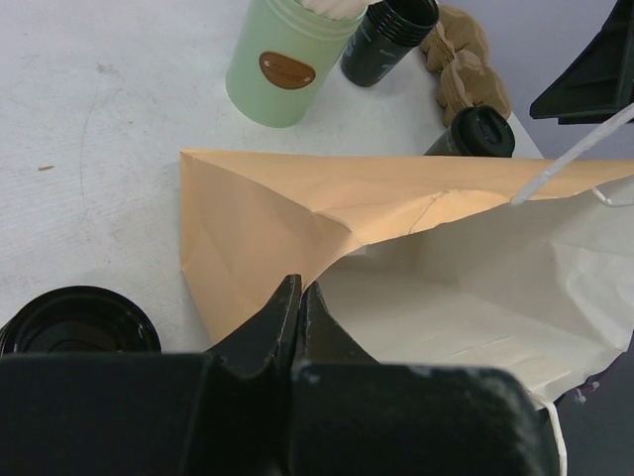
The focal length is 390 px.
From the viewpoint of this photo, point column 82, row 273 is 330 mm away.
As far as I can tell, point column 618, row 239 is 229 mm from the camera.
Looking at point column 529, row 20 and point column 81, row 204, the one further back is point column 529, row 20.
The distance between the lens and point column 443, row 215 is 138 mm.
Weighing point column 527, row 274 against point column 431, row 287 for camera distance, the nearer is point column 527, row 274.
